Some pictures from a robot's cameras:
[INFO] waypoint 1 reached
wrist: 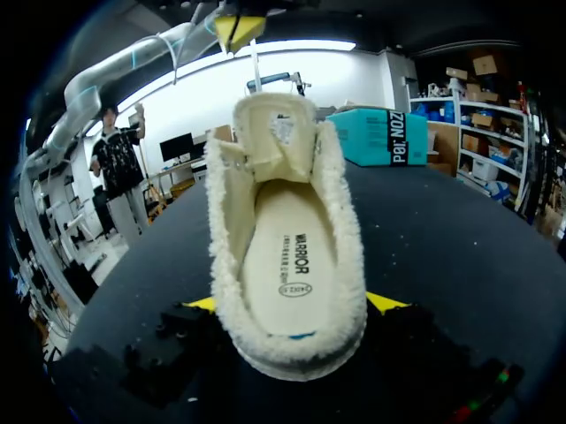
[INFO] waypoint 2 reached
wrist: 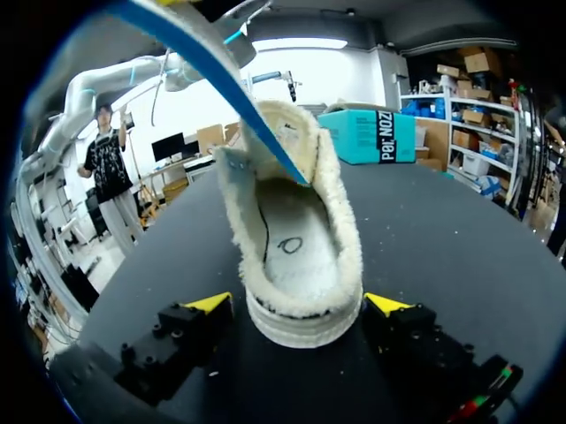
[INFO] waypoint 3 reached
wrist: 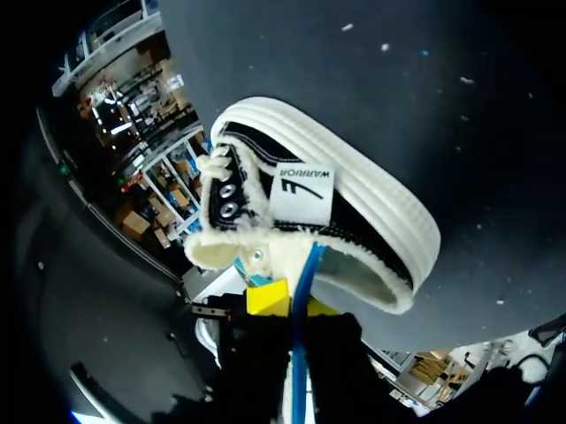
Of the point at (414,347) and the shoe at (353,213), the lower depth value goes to the shoe at (353,213).
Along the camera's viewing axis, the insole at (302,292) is 9.1 centimetres out.
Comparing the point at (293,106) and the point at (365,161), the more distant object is the point at (293,106).
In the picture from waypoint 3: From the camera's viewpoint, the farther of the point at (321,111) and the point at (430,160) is the point at (321,111).
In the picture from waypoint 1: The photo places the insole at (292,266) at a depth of 9.6 centimetres.
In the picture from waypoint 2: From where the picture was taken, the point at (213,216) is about 27.6 centimetres away.
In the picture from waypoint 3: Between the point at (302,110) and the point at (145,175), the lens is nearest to the point at (302,110).
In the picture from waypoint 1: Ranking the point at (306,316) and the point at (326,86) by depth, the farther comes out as the point at (326,86).
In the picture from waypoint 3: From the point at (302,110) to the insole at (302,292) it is 12.7 centimetres.
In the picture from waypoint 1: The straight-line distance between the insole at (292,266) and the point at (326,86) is 361.3 centimetres.
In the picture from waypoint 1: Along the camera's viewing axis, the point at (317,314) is 7.2 centimetres out.
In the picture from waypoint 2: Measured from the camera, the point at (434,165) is 145.7 centimetres away.
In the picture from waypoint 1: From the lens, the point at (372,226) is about 18.6 centimetres away.
